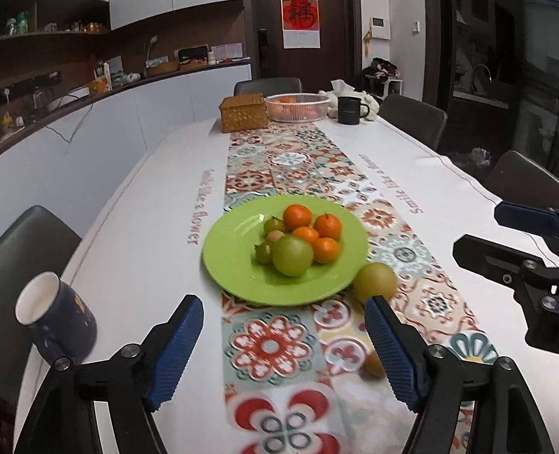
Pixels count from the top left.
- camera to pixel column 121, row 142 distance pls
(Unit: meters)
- 1.39 m
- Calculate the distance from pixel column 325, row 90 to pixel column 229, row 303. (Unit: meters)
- 2.41 m
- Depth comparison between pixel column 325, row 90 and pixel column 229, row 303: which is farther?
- pixel column 325, row 90
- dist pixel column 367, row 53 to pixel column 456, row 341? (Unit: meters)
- 2.40 m
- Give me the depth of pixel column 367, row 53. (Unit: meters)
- 1.86 m
